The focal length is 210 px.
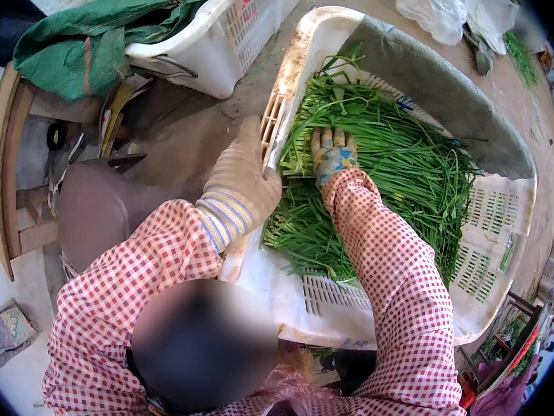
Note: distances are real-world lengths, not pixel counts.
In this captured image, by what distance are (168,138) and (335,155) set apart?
1.677ft

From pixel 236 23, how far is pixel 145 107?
46.2 cm

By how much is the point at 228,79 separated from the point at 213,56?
14.8 cm

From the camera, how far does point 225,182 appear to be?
20.0 cm

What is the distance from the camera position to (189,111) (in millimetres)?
565

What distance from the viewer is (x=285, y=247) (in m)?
0.463

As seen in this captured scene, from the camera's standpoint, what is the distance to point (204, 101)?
21.94 inches

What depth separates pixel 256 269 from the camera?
379 mm

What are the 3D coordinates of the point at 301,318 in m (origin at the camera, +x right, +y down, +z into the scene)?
(0.038, 0.166, 0.287)

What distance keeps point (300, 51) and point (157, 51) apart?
0.199 m

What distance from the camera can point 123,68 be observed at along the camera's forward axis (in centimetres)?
22.2

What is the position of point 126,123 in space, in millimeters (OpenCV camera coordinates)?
(-531, -298, 571)

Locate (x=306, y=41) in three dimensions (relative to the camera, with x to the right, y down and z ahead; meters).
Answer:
(0.040, -0.204, 0.201)

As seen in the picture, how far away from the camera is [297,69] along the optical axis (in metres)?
0.210

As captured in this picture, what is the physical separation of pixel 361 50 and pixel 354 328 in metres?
0.440

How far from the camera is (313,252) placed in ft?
1.516

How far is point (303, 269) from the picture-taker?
1.530 feet

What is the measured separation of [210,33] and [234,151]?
0.832ft

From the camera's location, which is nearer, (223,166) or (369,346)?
(223,166)
